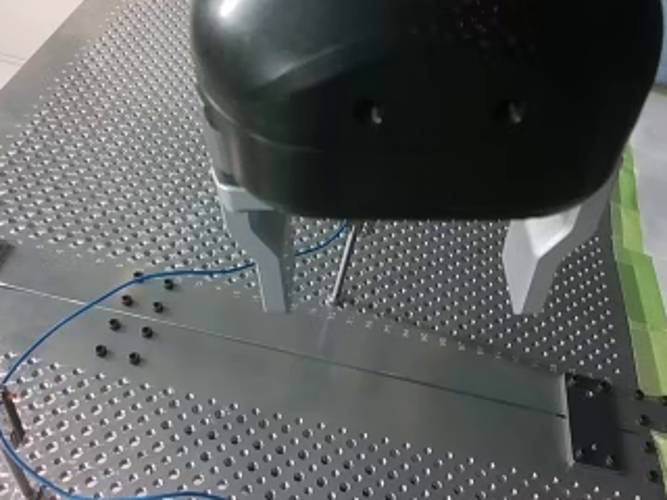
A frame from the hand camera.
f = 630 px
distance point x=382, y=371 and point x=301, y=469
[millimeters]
129 millimeters
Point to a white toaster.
No white toaster in view
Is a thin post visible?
Yep
